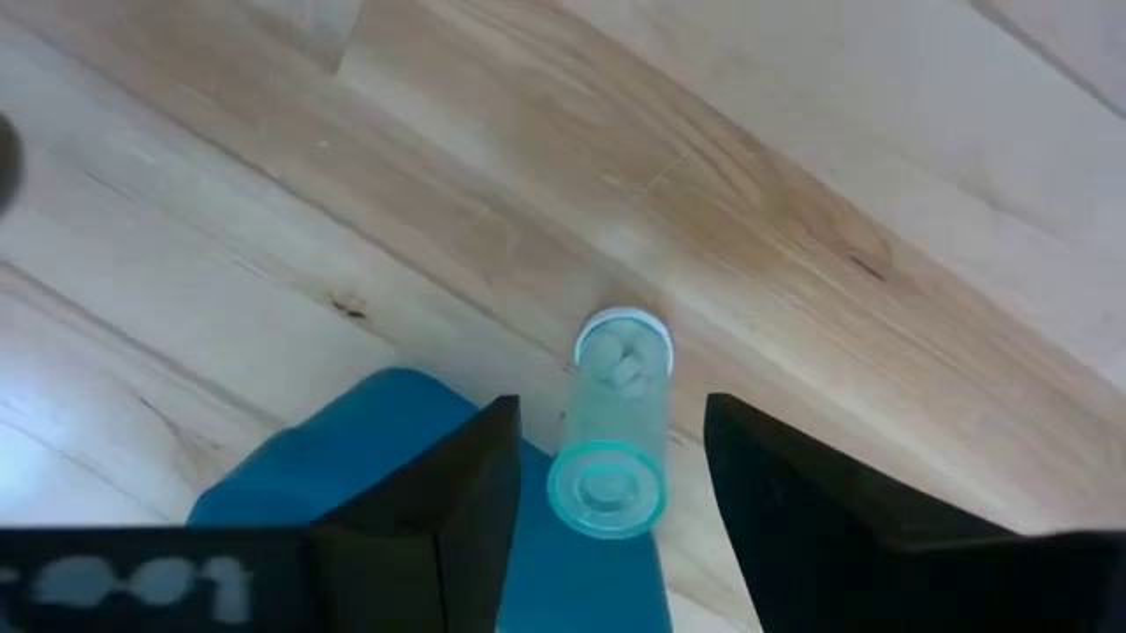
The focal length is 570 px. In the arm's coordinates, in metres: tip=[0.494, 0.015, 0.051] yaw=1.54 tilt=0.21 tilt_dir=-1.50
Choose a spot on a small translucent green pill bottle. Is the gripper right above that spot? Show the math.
Small translucent green pill bottle: at (606, 431)
Spot straight below the gripper: (621, 418)
Offset right in the image ≈ -0.002 m
Offset up in the image ≈ -0.001 m
Image right, in the arm's axes = (cos(yaw), sin(yaw)) = (cos(1.54), sin(1.54)) = (0.031, 1.000)
Image up, in the arm's axes = (-sin(yaw), cos(yaw)) = (-1.000, 0.031)
Move = offset right × image right + offset up × image up = -0.002 × (0.031, 1.000) + (-0.001) × (-1.000, 0.031) = (0.001, -0.002) m
Goal = tip + move = (0.494, 0.015) + (0.001, -0.002) = (0.495, 0.013) m
Length of the move = √(0.001² + (-0.002)²) = 0.002 m
Lined up (within 0.02 m)? 0.002 < 0.02, so yes
